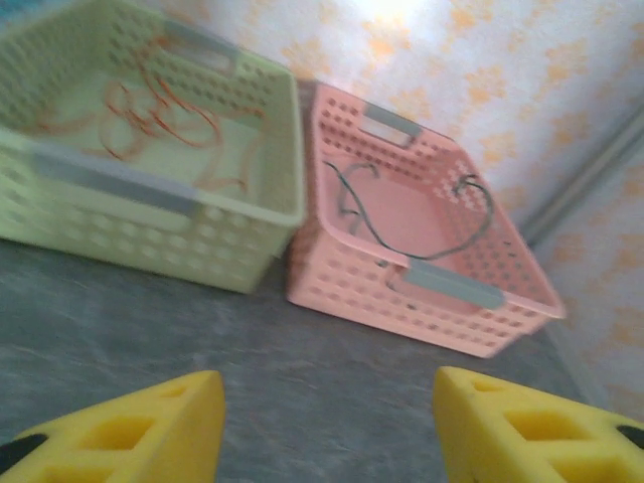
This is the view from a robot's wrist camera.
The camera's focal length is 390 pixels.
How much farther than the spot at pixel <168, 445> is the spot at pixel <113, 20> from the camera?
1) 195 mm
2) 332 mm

2

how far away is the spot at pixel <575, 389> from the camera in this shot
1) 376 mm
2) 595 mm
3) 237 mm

1

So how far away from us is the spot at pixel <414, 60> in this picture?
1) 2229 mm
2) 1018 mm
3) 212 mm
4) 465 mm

4

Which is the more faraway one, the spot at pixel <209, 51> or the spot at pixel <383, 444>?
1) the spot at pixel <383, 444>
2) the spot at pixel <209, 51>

2

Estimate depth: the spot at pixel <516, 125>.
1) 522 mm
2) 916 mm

1

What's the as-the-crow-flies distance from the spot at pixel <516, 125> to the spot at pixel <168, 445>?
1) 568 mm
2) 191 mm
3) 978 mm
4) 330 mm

1

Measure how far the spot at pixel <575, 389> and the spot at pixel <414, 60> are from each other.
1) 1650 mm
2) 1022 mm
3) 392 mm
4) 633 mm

3

